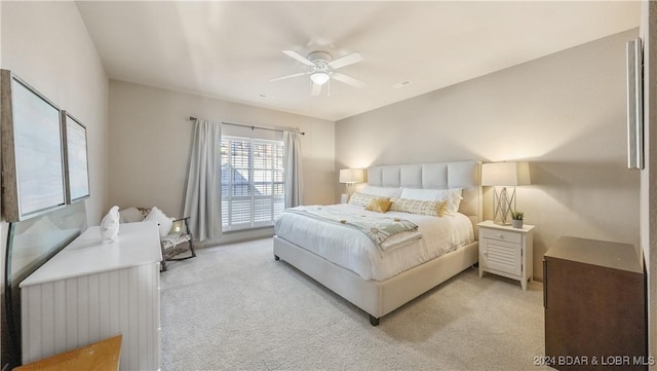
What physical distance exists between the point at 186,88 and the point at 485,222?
4859 mm

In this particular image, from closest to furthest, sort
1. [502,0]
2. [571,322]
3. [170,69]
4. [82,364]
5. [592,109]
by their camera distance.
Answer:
[82,364] < [571,322] < [502,0] < [592,109] < [170,69]

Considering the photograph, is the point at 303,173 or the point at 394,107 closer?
the point at 394,107

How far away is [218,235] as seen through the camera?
14.1 feet

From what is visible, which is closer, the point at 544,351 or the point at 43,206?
the point at 43,206

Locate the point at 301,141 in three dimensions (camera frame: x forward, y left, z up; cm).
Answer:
(537, 61, 99)

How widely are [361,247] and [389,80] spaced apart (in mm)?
2580

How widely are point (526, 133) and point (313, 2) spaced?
291 cm

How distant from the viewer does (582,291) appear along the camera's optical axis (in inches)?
58.7

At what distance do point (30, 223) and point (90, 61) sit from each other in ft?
7.29

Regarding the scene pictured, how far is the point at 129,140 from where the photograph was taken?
3611 millimetres

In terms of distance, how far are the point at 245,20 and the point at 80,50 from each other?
4.95 feet

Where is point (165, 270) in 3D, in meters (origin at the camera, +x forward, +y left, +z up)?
(3.20, 2.17, -1.14)

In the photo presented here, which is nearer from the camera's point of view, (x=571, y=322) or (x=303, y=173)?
(x=571, y=322)

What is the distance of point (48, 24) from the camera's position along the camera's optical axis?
153cm

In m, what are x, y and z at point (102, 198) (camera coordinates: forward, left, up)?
(3.07, 2.90, -0.17)

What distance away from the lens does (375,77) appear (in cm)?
342

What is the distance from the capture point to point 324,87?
12.6 ft

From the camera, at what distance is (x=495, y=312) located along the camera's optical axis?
2223 millimetres

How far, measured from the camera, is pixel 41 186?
1212 millimetres

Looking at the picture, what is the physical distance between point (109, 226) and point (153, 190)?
99.8 inches

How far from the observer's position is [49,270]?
1131mm

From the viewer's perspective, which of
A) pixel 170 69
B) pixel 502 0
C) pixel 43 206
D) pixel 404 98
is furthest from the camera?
pixel 404 98
